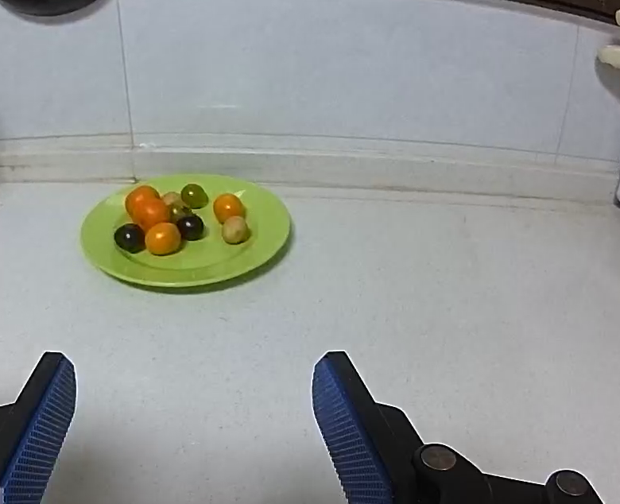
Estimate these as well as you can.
the spot at pixel (344, 87) depth	57 centimetres
the spot at pixel (269, 293) observed depth	44 centimetres
distance camera to the spot at pixel (157, 420)	31 centimetres
